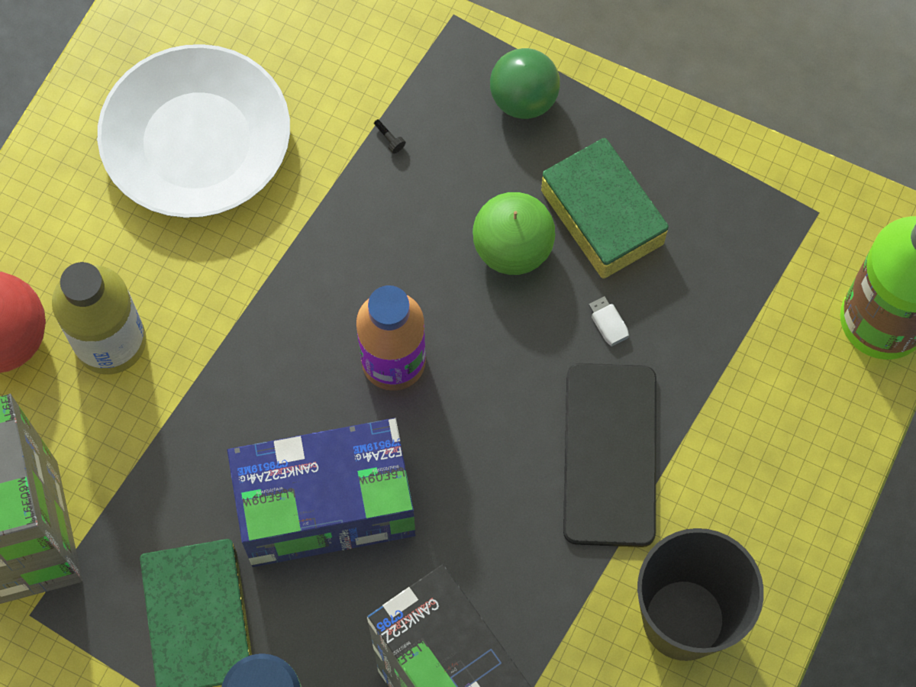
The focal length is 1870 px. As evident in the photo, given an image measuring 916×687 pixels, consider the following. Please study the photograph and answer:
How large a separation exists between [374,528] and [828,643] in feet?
3.216

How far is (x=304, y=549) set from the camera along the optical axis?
4.536ft

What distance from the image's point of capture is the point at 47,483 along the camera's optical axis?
1346 millimetres

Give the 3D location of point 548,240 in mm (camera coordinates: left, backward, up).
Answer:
(-70, -1448, 80)

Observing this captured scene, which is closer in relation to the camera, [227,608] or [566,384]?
[227,608]

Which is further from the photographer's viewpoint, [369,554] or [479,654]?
[369,554]

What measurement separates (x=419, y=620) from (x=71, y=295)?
0.364 meters

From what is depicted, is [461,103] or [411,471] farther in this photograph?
[461,103]

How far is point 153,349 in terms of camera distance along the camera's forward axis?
1.463 metres

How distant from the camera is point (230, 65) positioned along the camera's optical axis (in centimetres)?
153.1

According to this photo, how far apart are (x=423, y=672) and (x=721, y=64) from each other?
883 millimetres

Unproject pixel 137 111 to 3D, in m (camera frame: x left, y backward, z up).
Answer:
(0.261, -1.525, 0.190)

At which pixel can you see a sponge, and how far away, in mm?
[195,613], 1356 mm

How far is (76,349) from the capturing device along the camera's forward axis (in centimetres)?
141.9

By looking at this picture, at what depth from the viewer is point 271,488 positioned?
1346 mm

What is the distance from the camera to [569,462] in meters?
1.423

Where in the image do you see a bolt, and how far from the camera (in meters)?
(394, 141), 1.511 meters

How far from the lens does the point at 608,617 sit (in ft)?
4.561

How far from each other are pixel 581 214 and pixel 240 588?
1.286 ft
